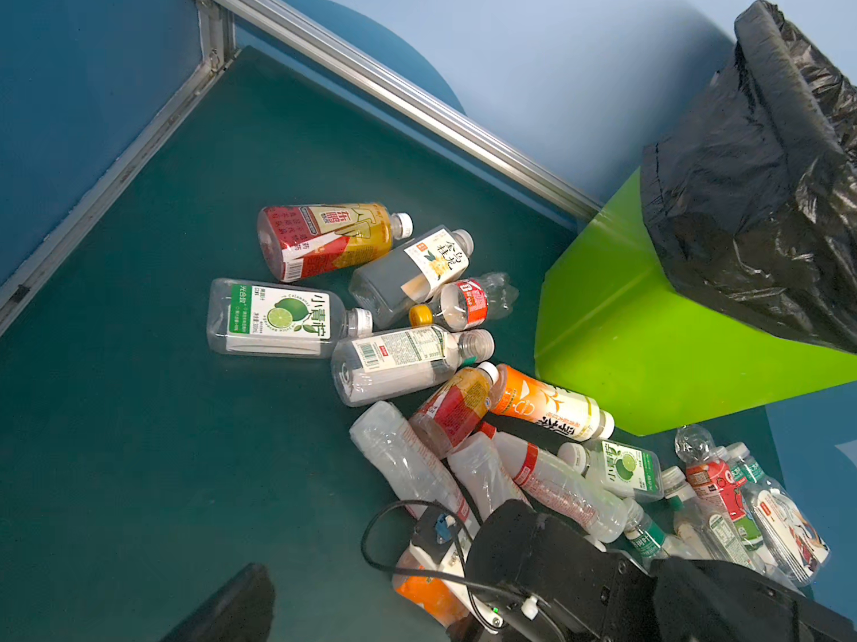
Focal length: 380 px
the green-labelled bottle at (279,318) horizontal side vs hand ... Left
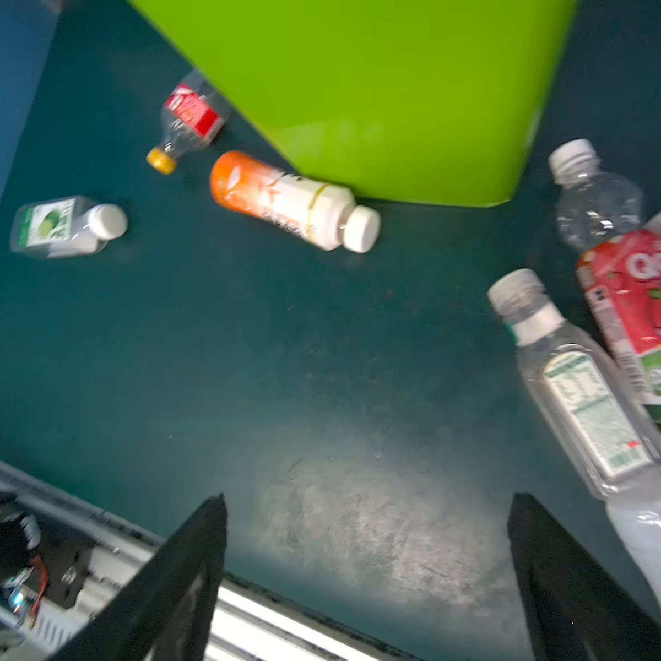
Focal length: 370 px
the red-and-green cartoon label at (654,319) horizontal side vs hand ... Right
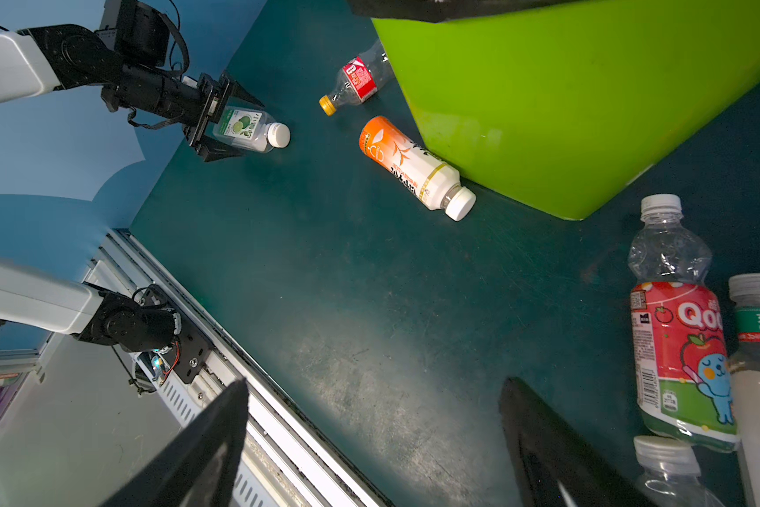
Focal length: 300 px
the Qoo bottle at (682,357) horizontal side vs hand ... Right
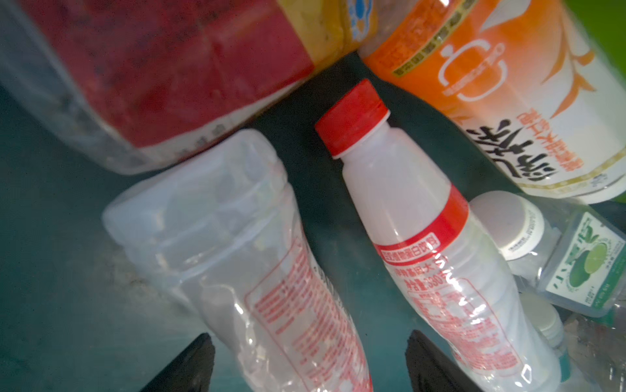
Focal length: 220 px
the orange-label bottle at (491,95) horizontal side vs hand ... Right
